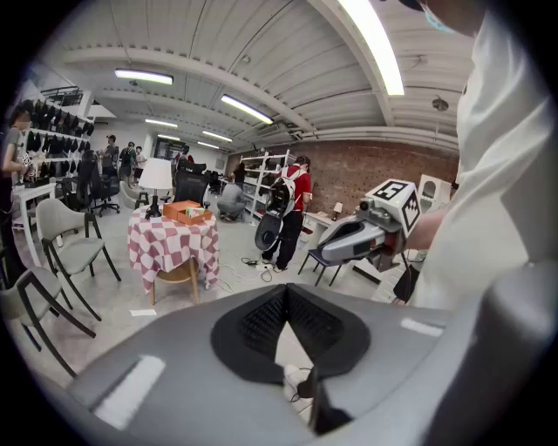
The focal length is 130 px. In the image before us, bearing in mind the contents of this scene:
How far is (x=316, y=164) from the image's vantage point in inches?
118.30

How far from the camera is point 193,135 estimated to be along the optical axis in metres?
4.437

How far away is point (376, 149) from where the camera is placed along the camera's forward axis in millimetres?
1974

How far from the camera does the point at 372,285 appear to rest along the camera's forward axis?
72.17 inches

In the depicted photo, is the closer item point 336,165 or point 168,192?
point 336,165

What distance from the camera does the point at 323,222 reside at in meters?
2.239

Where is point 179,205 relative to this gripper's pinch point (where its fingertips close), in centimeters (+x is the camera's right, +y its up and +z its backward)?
(-72.6, 16.8, -67.7)

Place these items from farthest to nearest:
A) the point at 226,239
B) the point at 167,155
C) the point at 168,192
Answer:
1. the point at 167,155
2. the point at 168,192
3. the point at 226,239

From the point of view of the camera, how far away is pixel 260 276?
1516 mm

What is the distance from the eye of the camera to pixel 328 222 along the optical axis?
221.5 centimetres

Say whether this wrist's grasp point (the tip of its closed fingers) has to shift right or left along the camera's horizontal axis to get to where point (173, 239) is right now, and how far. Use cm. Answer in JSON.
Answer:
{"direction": "left", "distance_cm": 58.0}

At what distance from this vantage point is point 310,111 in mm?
2327

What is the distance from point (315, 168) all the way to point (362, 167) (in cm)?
114.2

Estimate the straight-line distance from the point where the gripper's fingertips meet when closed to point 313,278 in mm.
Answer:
1853

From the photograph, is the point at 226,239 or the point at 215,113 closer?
the point at 226,239

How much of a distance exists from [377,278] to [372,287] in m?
0.246

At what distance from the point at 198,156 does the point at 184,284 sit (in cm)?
583.3

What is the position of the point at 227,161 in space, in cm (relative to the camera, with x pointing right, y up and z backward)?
(-258.3, 290.4, -579.5)

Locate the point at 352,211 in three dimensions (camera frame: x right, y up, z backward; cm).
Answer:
(137.7, 19.7, -236.3)

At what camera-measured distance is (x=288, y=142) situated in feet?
11.847

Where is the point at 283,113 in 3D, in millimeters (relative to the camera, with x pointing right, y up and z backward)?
(49, 2277, -2319)

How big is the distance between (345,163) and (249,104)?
2.616 metres

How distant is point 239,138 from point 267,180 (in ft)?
9.860

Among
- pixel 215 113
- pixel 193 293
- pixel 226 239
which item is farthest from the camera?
pixel 215 113

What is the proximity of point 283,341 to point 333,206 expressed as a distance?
8.186 ft

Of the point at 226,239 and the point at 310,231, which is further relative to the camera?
the point at 310,231

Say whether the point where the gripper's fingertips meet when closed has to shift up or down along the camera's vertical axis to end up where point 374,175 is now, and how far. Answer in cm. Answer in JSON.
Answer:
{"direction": "up", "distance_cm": 89.3}
